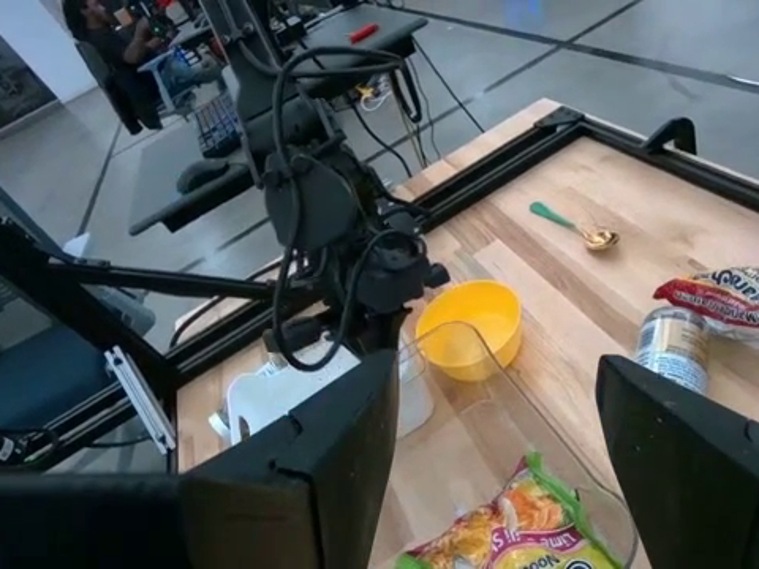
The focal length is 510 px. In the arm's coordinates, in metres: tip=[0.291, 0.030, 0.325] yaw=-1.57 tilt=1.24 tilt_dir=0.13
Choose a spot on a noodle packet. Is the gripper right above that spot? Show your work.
Noodle packet: pixel (498, 530)
Where the gripper would land: below the image
Gap right in the image ≈ -0.088 m
Gap up in the image ≈ 0.096 m
Image right, in the arm's axes = (cos(yaw), sin(yaw)) = (cos(-1.57), sin(-1.57)) = (0.001, -1.000)
Image up, in the arm's axes = (-sin(yaw), cos(yaw)) = (1.000, 0.001)
Move = gap right × image right + gap up × image up = -0.088 × (0.001, -1.000) + 0.096 × (1.000, 0.001) = (0.096, 0.088) m
New position = tip + move = (0.291, 0.030) + (0.096, 0.088) = (0.387, 0.118) m
Distance to move = √(0.096² + 0.088²) = 0.130 m
Lined up (within 0.02 m)? 0.130 ≥ 0.02, so no
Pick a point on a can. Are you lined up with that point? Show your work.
Can: pixel (674, 343)
Where the gripper would land: below the image
Gap right in the image ≈ 0.077 m
Gap up in the image ≈ 0.224 m
Image right, in the arm's axes = (cos(yaw), sin(yaw)) = (cos(-1.57), sin(-1.57)) = (0.001, -1.000)
Image up, in the arm's axes = (-sin(yaw), cos(yaw)) = (1.000, 0.001)
Move = gap right × image right + gap up × image up = 0.077 × (0.001, -1.000) + 0.224 × (1.000, 0.001) = (0.224, -0.077) m
New position = tip + move = (0.291, 0.030) + (0.224, -0.077) = (0.515, -0.047) m
Distance to move = √(0.224² + (-0.077)²) = 0.237 m
Lined up (within 0.02 m)? 0.237 ≥ 0.02, so no
